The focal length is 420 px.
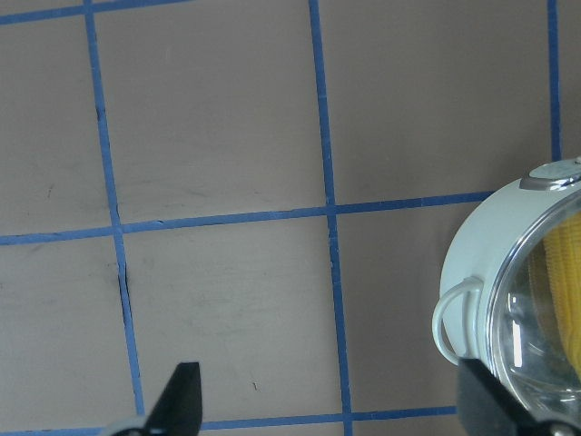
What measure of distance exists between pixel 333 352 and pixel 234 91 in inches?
12.12

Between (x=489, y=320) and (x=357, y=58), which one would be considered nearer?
(x=489, y=320)

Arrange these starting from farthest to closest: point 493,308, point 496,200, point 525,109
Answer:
point 525,109 → point 496,200 → point 493,308

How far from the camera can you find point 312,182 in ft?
1.493

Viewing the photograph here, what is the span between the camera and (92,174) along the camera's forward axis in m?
0.465

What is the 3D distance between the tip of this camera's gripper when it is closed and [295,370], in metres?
0.336

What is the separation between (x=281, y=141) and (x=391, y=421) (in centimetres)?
33.8

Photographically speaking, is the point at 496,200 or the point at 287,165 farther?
the point at 287,165

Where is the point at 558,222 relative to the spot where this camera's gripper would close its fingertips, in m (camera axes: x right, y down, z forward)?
(0.189, -0.055, 0.158)

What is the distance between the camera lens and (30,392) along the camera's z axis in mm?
494

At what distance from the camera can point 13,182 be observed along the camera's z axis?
47.0cm

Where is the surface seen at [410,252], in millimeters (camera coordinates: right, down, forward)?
(127, 38, 457)

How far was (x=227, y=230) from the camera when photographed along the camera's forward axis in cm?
46.4

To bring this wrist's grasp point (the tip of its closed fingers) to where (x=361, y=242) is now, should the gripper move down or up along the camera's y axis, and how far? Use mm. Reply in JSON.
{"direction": "up", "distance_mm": 31}

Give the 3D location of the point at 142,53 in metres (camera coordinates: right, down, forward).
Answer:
(-0.164, -0.176, 0.450)

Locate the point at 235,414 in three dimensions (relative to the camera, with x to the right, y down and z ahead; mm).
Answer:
(-68, 228, 484)

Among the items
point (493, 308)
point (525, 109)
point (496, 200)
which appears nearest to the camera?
point (493, 308)

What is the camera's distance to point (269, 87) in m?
0.448

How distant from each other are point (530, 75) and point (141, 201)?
43.6cm

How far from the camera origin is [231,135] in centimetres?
45.4

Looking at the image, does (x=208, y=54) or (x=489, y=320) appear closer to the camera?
(x=489, y=320)

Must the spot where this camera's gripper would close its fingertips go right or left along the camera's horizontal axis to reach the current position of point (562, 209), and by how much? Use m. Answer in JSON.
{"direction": "right", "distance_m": 0.190}

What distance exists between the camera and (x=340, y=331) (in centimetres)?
46.9

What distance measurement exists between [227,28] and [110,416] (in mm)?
460

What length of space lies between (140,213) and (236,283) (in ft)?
0.434

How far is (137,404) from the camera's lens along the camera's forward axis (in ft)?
1.603

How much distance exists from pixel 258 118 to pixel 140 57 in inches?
5.62
